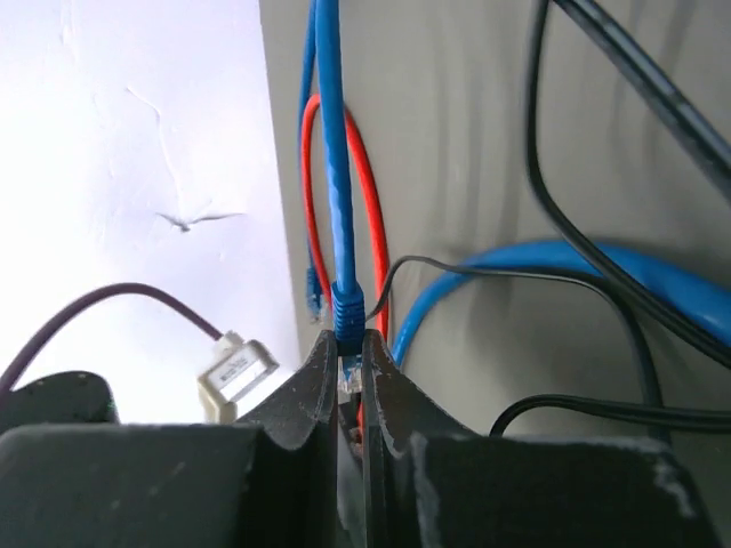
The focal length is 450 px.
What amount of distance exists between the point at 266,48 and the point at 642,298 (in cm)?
42.4

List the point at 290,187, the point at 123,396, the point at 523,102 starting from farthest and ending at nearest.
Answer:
the point at 123,396, the point at 290,187, the point at 523,102

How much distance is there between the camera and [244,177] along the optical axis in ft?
1.793

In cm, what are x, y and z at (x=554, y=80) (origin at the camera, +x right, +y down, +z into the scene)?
(4.0, -4.1, 9.3)

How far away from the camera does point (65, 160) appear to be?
0.475 meters

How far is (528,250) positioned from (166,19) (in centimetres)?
48.6

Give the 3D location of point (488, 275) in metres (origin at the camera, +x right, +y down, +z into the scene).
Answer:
(0.035, -0.001, 0.128)

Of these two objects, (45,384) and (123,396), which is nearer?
(45,384)

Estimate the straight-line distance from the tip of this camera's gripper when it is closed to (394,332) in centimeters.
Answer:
7.3

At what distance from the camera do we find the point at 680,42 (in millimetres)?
68

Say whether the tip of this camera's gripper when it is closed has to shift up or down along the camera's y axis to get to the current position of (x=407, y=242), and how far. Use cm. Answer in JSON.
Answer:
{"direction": "up", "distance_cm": 3.5}

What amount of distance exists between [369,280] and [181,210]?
38.1 cm

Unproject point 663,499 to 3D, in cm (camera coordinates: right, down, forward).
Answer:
(2.1, 1.6, 3.1)

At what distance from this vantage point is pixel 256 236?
0.588 metres

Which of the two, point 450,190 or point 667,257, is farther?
point 450,190

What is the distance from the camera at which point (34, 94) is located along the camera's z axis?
44.0 cm

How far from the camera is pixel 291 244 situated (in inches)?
18.77

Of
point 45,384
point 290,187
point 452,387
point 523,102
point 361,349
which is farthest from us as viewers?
point 290,187

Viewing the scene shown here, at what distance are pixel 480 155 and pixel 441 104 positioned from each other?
0.087ft

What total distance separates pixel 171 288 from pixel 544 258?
562mm

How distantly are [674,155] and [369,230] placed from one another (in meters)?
0.164

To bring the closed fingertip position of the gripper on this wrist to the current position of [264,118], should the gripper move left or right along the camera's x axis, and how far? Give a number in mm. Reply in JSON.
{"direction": "left", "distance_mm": 114}

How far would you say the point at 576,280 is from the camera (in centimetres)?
9.6

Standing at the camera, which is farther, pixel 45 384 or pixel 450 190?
pixel 45 384

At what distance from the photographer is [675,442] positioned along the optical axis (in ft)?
0.269

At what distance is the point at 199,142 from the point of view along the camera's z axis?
1.675ft

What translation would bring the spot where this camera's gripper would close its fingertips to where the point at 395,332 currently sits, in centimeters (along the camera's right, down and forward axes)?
(1.9, 0.7, 7.1)
